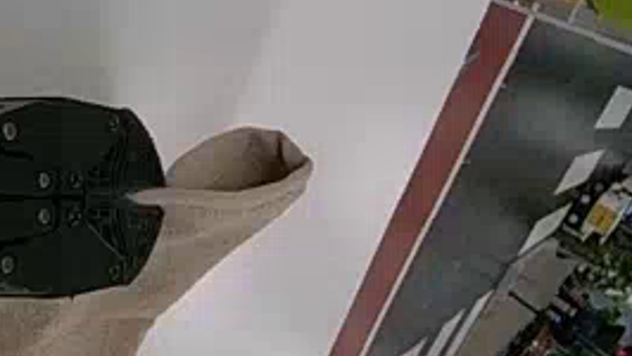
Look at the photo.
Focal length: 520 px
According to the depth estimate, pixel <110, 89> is 27.0 cm from the camera.
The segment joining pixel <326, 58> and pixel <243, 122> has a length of 8.2 cm.
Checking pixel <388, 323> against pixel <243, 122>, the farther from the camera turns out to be pixel <388, 323>.
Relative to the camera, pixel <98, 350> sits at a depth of 34.8 cm.
